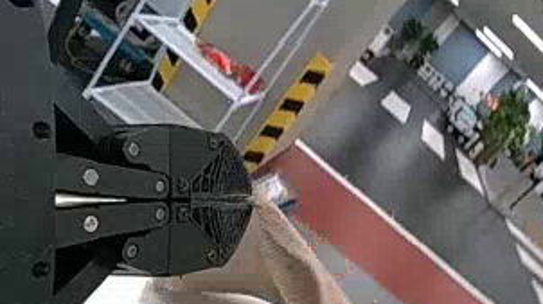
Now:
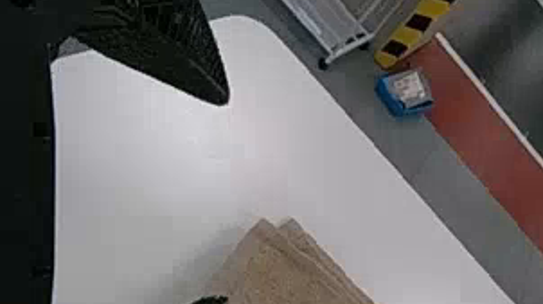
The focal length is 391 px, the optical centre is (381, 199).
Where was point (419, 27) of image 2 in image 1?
[273, 136]
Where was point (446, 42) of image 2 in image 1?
[307, 147]
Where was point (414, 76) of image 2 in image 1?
[274, 179]
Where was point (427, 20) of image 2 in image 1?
[279, 129]
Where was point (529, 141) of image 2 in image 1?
[402, 225]
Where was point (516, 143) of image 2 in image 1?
[386, 225]
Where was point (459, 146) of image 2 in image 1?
[332, 237]
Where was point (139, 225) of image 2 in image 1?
out of view
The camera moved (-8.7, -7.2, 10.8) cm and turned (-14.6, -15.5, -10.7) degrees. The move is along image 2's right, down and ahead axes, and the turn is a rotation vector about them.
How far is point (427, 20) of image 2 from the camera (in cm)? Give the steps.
Match in image 1: (279, 129)
Lens distortion: small
Without the rotation = (279, 129) rotated by (14.6, 15.5, 10.7) degrees = (408, 13)
Shift in x = 408 − 427 = -19 px
Pixels from centre = 408 − 381 = 27 px
Depth = (focal length × move right − pixels from centre × move ahead) / shift = (391 × (-8.7) − 27 × 10.8) / (-19) = (-3401.7 − 291.6) / (-19) = -3693.3 / (-19) = 194.4 cm
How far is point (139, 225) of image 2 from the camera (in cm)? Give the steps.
Match in image 1: out of view, so can't triangulate
Depth by eye ≈ 26.1 cm
